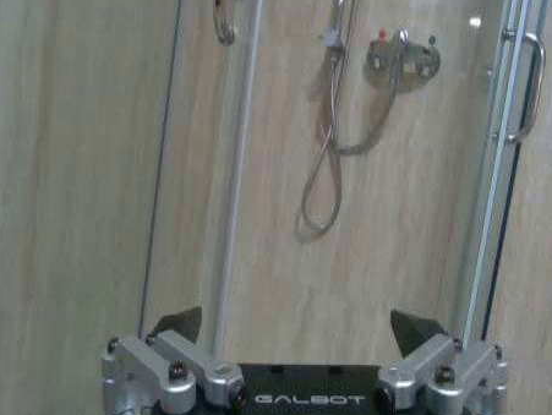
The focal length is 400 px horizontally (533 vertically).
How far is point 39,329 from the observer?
771 mm

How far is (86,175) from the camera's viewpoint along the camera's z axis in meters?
0.825

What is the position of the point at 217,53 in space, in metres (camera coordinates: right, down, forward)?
(-0.176, -0.351, 1.203)

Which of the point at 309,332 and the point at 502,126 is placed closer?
the point at 502,126

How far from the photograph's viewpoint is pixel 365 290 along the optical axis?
1.184 meters

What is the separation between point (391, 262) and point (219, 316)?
2.331ft

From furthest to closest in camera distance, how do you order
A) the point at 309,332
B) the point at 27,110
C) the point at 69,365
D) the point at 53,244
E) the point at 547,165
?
the point at 309,332, the point at 547,165, the point at 69,365, the point at 53,244, the point at 27,110

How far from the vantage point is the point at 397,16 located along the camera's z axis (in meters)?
1.139

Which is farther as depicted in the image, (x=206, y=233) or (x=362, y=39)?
(x=206, y=233)

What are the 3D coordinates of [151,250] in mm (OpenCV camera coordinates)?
(-336, 86, 1091)

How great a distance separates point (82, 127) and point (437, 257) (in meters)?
0.924

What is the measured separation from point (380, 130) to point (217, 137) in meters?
0.507

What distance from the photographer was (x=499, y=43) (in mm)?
757

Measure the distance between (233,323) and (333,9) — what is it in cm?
80.2

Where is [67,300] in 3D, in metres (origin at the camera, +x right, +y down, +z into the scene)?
(-0.426, 0.142, 0.830)

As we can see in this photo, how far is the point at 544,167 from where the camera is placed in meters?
1.036

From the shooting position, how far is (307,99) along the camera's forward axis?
122.0 centimetres

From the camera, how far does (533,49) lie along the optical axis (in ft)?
2.313

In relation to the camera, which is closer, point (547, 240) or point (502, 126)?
point (502, 126)

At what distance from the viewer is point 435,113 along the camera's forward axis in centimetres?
111.3

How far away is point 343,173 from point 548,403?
697 mm

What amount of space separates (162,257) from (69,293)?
335 millimetres

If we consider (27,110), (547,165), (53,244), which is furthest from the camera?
(547,165)
